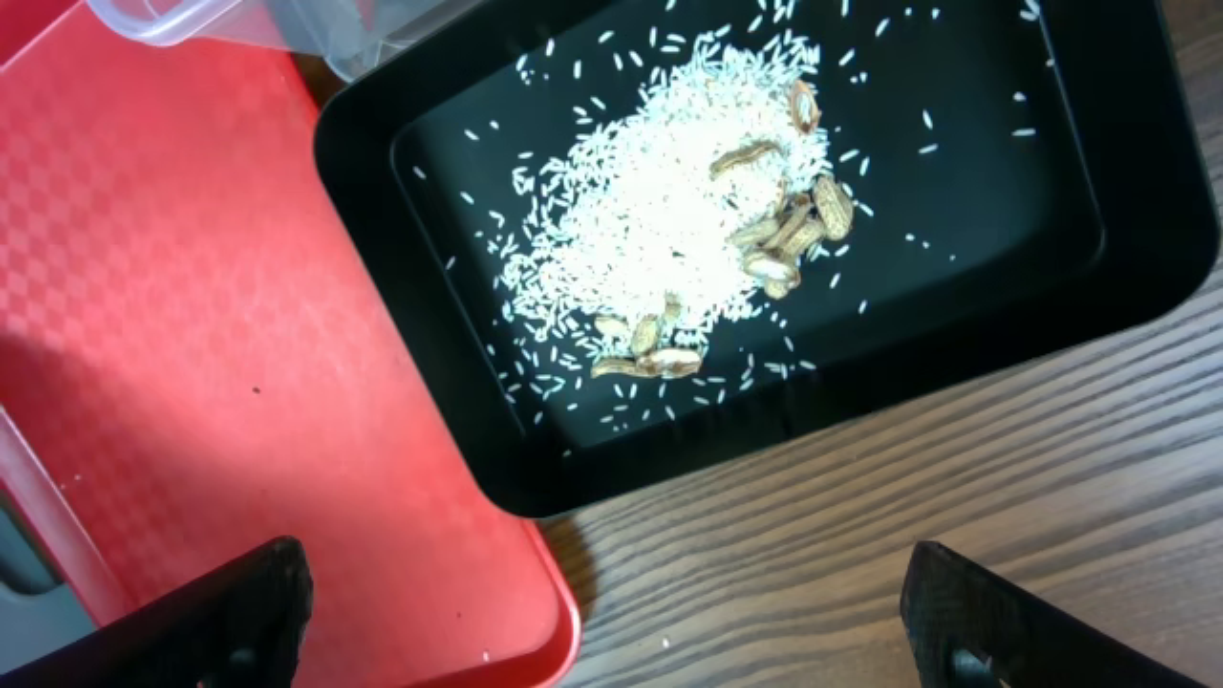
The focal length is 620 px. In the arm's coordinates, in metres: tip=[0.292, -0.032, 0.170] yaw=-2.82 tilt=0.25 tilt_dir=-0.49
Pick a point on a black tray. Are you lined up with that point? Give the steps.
Black tray: pixel (1067, 213)
Going straight down, the gripper lands at: (681, 324)
Offset right in the image ~ 0.141 m
Offset up in the image ~ 0.049 m
Image right, in the arm's axes = (cos(yaw), sin(yaw)) = (cos(-2.82), sin(-2.82)) = (-0.949, -0.316)
Image up, in the arm's axes = (-sin(yaw), cos(yaw)) = (0.316, -0.949)
Move = offset right * image right + offset up * image up = 0.141 * (-0.949, -0.316) + 0.049 * (0.316, -0.949) = (-0.118, -0.091) m
Target = tip + move = (0.292, -0.032) + (-0.118, -0.091) = (0.174, -0.123) m
Distance to move = sqrt((-0.118)**2 + (-0.091)**2) = 0.149 m
Lined up (within 0.02 m)? 0.149 >= 0.02, so no
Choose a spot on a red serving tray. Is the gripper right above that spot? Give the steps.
Red serving tray: pixel (214, 398)
Going straight down, the gripper lands at: (681, 324)
Offset right in the image ~ -0.245 m
Offset up in the image ~ -0.051 m
Image right, in the arm's axes = (cos(yaw), sin(yaw)) = (cos(-2.82), sin(-2.82)) = (-0.949, -0.316)
Image up, in the arm's axes = (-sin(yaw), cos(yaw)) = (0.316, -0.949)
Move = offset right * image right + offset up * image up = -0.245 * (-0.949, -0.316) + (-0.051) * (0.316, -0.949) = (0.216, 0.126) m
Target = tip + move = (0.292, -0.032) + (0.216, 0.126) = (0.508, 0.094) m
Distance to move = sqrt(0.216**2 + 0.126**2) = 0.250 m
Lined up (within 0.02 m)? 0.250 >= 0.02, so no
